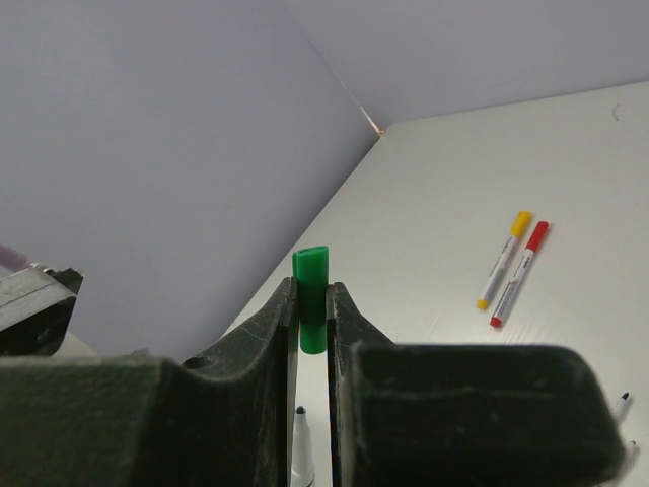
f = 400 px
The depth of the surface at 12,242 is 60.1 centimetres.
Subtracting the depth of the surface at 533,315 from that of the surface at 444,87 gives 33.6 centimetres.
The depth of the surface at 622,326 is 34.3 centimetres.
The range from the camera to the surface at 179,302 is 75.8 centimetres.
The scene depth at the surface at 557,251 is 43.2 centimetres.
The picture puts the surface at 265,106 at a depth of 80.6 centimetres.
The 3D distance between the surface at 622,326 and the surface at 265,106 comes to 69.6 centimetres.
The estimated distance from the surface at 444,87 to the surface at 12,242 is 76.5 centimetres.
